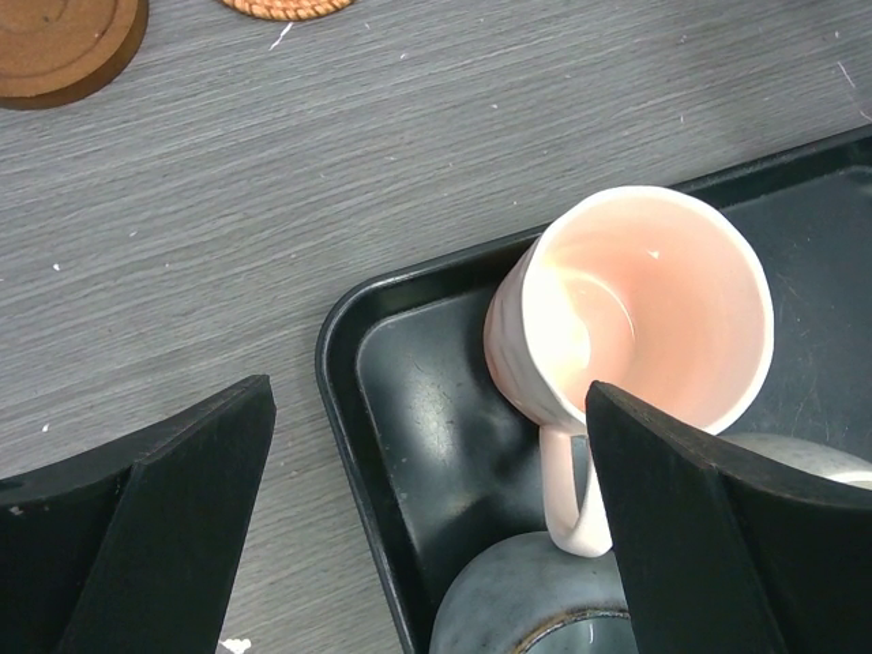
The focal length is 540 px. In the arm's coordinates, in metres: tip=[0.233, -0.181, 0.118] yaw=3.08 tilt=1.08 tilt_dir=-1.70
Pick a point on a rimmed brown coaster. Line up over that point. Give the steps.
Rimmed brown coaster: at (64, 48)
Going straight down, the gripper lands at: (405, 406)
Gap right in the picture ≈ -0.163 m
Gap up in the picture ≈ 0.163 m
Picture right, in the arm's axes = (cos(yaw), sin(yaw)) = (cos(3.08), sin(3.08)) = (-0.998, 0.062)
Picture up, in the arm's axes = (-sin(yaw), cos(yaw)) = (-0.062, -0.998)
Move = gap right * picture right + gap up * picture up = -0.163 * (-0.998, 0.062) + 0.163 * (-0.062, -0.998) = (0.153, -0.173) m
Target = tip + move = (0.233, -0.181) + (0.153, -0.173) = (0.386, -0.354) m
Length of the move = sqrt(0.153^2 + (-0.173)^2) = 0.231 m
Lined up to begin with (within 0.02 m)? 0.231 >= 0.02, so no
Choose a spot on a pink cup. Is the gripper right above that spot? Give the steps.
Pink cup: at (641, 293)
Going straight down, the gripper lands at: (405, 406)
Gap right in the picture ≈ 0.101 m
Gap up in the picture ≈ 0.048 m
Picture right, in the arm's axes = (cos(yaw), sin(yaw)) = (cos(3.08), sin(3.08)) = (-0.998, 0.062)
Picture up, in the arm's axes = (-sin(yaw), cos(yaw)) = (-0.062, -0.998)
Move = gap right * picture right + gap up * picture up = 0.101 * (-0.998, 0.062) + 0.048 * (-0.062, -0.998) = (-0.104, -0.042) m
Target = tip + move = (0.233, -0.181) + (-0.104, -0.042) = (0.129, -0.223) m
Length of the move = sqrt((-0.104)^2 + (-0.042)^2) = 0.112 m
Lined up (within 0.02 m)? 0.112 >= 0.02, so no
